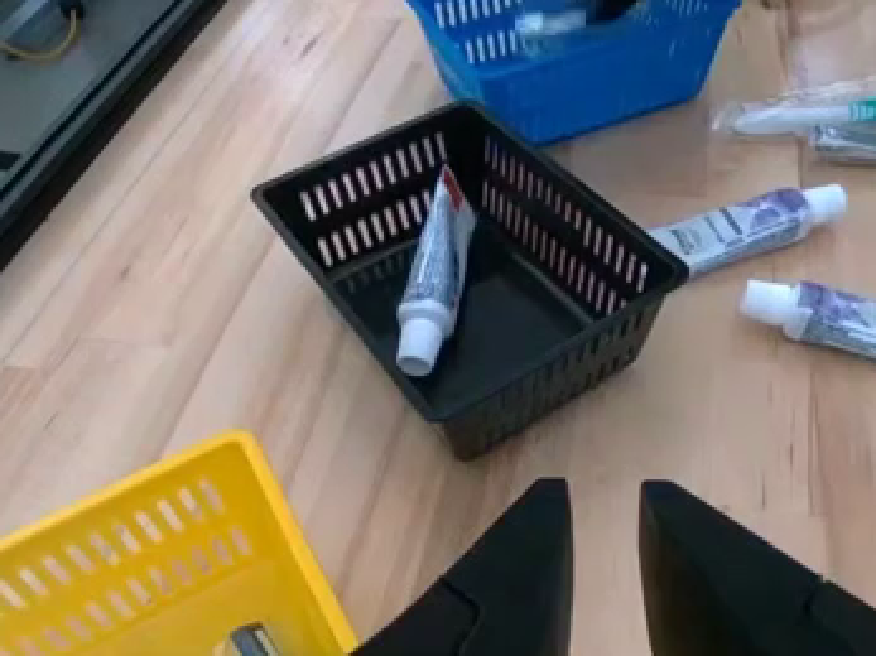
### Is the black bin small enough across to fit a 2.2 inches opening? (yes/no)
no

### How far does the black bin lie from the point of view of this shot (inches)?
The black bin sits about 14.8 inches away.

